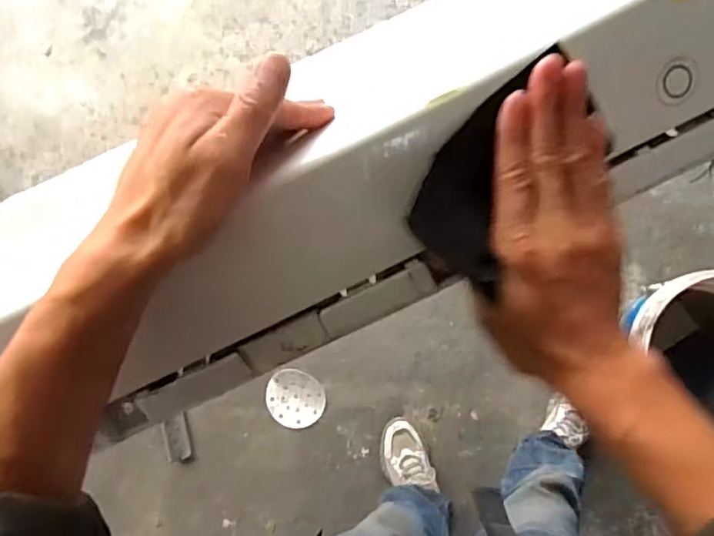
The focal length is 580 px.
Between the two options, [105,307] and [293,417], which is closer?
[105,307]

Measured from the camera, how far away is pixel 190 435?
1.384 metres

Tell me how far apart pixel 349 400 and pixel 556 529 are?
724 mm

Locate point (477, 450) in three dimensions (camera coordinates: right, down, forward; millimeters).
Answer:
(278, 421, 1332)

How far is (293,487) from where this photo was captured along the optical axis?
135.0 cm

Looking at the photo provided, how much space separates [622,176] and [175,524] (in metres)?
1.344

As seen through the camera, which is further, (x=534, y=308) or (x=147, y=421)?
(x=147, y=421)

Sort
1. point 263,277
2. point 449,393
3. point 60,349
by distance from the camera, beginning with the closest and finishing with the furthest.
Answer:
point 60,349
point 263,277
point 449,393

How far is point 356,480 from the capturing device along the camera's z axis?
132.5 cm

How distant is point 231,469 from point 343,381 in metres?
0.341

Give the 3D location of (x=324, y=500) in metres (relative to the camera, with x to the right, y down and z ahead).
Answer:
(-0.075, 0.535, 1.328)

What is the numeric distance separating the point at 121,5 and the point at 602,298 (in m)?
1.636

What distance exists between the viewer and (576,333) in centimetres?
31.4

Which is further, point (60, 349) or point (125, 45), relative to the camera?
point (125, 45)

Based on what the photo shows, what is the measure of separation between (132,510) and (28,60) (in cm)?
124.3

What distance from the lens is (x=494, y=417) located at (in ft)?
4.358

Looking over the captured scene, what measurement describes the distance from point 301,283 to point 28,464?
0.182 meters

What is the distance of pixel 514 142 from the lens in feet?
1.037

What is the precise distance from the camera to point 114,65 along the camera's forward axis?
1610mm

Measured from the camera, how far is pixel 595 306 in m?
0.311

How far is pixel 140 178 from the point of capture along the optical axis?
0.267 metres

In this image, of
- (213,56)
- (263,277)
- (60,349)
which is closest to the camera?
(60,349)

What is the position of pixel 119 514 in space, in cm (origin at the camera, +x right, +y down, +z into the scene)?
(-56.2, 58.2, 136.8)
